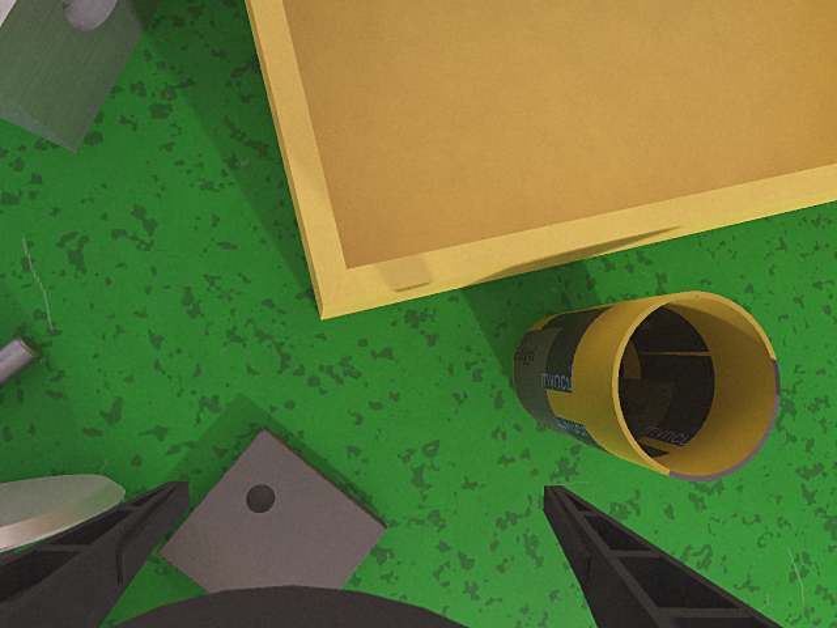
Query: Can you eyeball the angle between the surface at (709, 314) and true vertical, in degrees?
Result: ~0°
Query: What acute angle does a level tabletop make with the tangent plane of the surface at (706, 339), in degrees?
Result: ~90°
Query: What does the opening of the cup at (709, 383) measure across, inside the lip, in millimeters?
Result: ~52 millimeters
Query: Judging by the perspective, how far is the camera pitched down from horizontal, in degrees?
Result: ~79°
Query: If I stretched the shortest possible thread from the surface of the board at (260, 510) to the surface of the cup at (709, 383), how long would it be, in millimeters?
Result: ~75 millimeters
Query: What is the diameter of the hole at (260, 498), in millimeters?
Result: ~11 millimeters
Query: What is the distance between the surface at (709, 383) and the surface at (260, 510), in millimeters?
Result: ~172 millimeters
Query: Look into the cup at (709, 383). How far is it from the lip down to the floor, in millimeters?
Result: ~81 millimeters
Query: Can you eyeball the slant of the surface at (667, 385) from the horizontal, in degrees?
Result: ~89°
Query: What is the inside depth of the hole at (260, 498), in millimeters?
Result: ~6 millimeters
